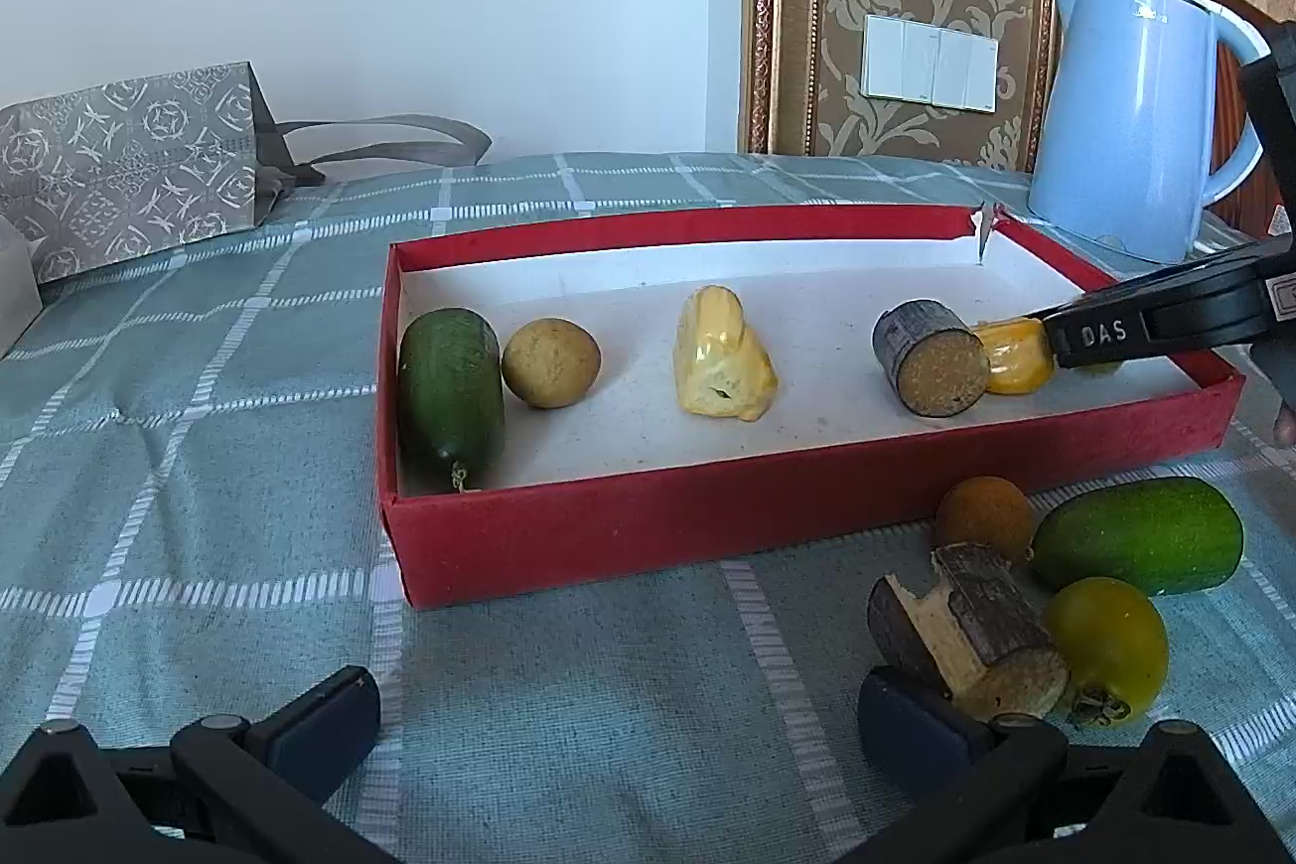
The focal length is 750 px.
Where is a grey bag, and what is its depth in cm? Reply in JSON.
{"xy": [103, 161], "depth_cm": 37.1}
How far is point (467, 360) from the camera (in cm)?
21.3
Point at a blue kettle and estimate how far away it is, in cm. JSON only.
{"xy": [1136, 106], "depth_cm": 41.1}
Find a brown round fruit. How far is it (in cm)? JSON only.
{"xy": [552, 361], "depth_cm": 23.3}
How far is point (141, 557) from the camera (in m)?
0.189
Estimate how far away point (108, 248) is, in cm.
38.3
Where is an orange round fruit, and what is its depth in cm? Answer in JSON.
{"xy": [984, 515], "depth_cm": 17.8}
